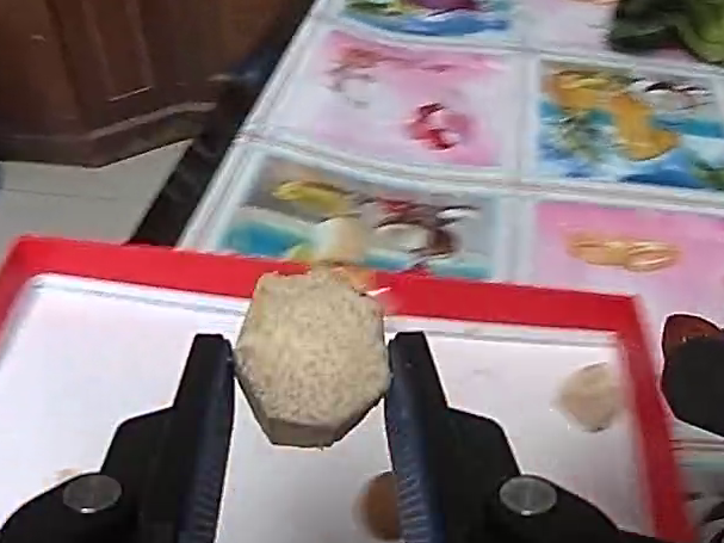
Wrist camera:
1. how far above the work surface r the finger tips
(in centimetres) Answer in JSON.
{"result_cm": 12.4}
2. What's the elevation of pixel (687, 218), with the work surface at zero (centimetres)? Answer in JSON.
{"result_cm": 0.0}
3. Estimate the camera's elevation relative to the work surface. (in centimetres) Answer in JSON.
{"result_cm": 23.1}
